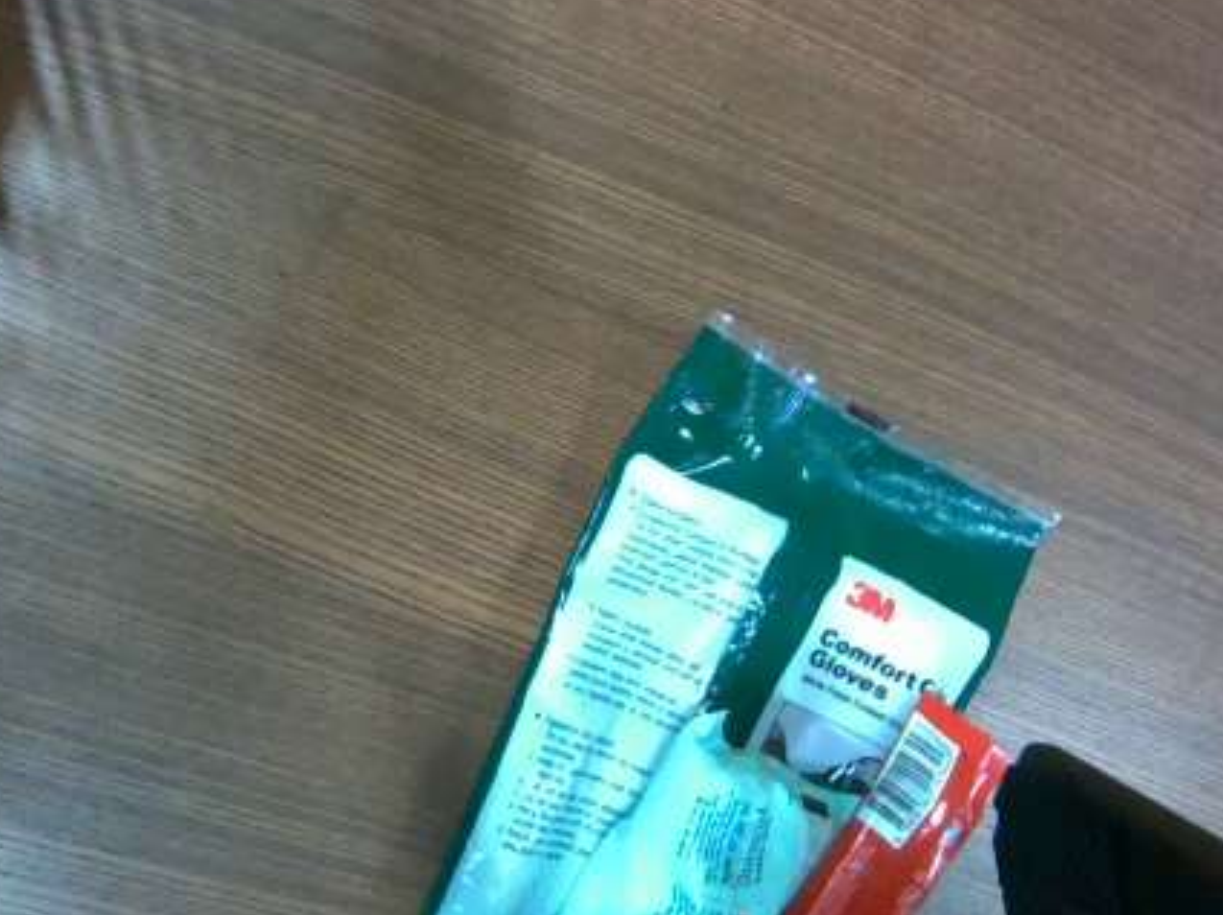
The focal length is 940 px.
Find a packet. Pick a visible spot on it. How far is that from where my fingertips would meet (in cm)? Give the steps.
Where the fingertips would meet: at (503, 804), depth ≈ 9.5 cm
Packet: at (850, 913), depth ≈ 23.6 cm
Ahead = object depth − fingertip depth = 23.6 − 9.5 = 14.1 cm
Right of the fingertips ≈ 8.7 cm
Down from the fingertips ≈ 7.8 cm
Distance = √(ahead² + right² + down²) = √(14.1² + 8.7² + 7.8²) = 18.3 cm
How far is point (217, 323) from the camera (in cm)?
25.9
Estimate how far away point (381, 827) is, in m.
0.269
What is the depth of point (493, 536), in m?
0.273
